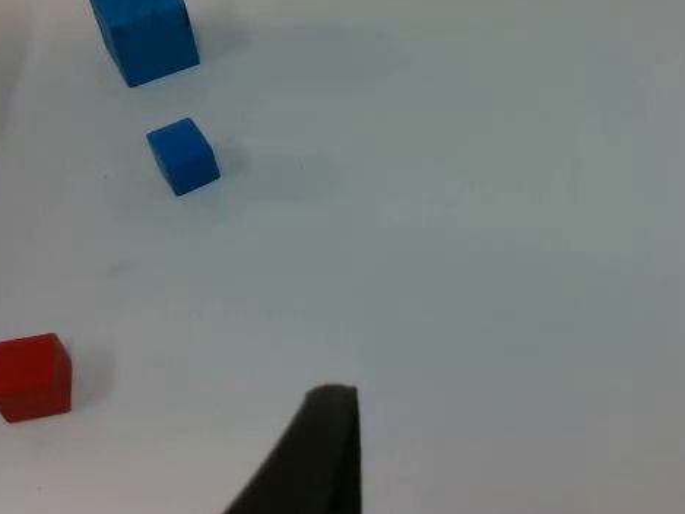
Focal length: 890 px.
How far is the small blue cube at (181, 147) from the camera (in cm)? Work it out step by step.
True size ≈ 4.0 cm
Endpoints: (171, 124), (198, 187)
Size in the image = √((198 − 171)² + (187 − 124)²) = 69 px
Distance from the camera = focal length × true size / size in the image = 890 × 4.0 / 69 = 51.6 cm
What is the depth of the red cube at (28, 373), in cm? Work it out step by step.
True size ≈ 3.9 cm
Endpoints: (22, 337), (36, 418)
Size in the image = √((36 − 22)² + (418 − 337)²) = 82 px
Distance from the camera = focal length × true size / size in the image = 890 × 3.9 / 82 = 42.3 cm
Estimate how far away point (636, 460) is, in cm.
41.2
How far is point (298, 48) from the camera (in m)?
0.61
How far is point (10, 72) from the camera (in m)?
0.60
